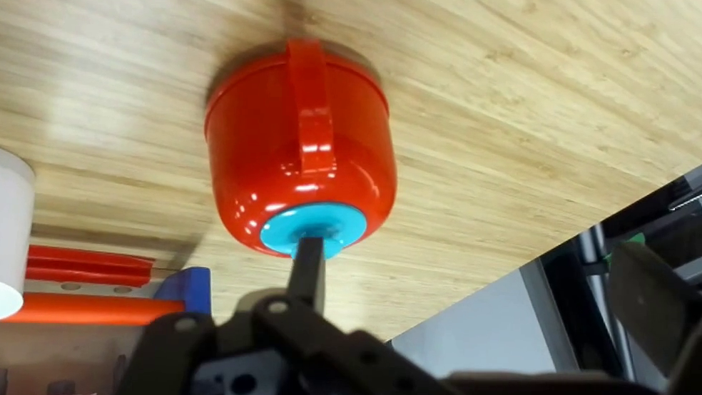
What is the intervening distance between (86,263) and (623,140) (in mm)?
443

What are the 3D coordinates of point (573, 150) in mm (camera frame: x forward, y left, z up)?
(415, -179, 38)

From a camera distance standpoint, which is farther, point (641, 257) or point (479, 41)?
point (479, 41)

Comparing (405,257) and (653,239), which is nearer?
(405,257)

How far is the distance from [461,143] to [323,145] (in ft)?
0.61

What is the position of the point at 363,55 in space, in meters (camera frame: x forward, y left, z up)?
(0.295, -0.007, 0.080)

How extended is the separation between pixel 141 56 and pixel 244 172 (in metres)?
0.08

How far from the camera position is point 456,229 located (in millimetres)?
506

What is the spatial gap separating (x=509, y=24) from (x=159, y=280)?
1.200 ft

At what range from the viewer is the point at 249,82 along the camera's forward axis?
0.898 feet

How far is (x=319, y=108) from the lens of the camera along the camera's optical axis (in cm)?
22.0

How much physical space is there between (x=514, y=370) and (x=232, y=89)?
2.971 feet

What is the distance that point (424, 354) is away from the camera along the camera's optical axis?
1.23 m

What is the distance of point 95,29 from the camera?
25.3cm

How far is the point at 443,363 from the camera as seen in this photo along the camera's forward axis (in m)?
1.18

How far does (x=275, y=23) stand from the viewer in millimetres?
266

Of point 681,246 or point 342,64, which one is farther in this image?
point 681,246

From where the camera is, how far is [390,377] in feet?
0.28

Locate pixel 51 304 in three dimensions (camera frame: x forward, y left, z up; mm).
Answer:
(355, 197, -71)

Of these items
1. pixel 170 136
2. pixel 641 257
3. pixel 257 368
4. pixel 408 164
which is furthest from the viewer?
pixel 408 164

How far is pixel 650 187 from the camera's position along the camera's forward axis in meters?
0.50

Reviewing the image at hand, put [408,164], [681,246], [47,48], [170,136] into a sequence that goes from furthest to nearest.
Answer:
[681,246], [408,164], [170,136], [47,48]

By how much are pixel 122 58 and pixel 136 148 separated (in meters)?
0.08
